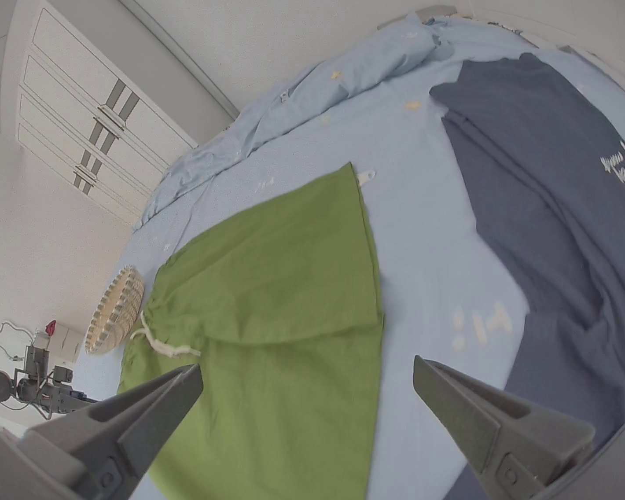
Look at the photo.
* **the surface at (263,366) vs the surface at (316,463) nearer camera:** The surface at (316,463)
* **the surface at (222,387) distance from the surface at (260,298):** 12.4 centimetres
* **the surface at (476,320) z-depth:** 15.8 centimetres
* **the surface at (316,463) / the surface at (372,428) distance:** 5.9 centimetres
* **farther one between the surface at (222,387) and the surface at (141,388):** The surface at (222,387)
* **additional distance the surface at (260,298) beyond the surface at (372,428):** 10.5 centimetres
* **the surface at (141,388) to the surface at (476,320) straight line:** 21.7 centimetres
